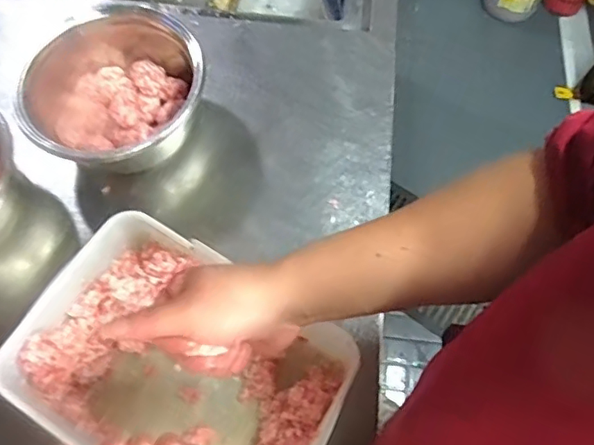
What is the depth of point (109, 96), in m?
0.631
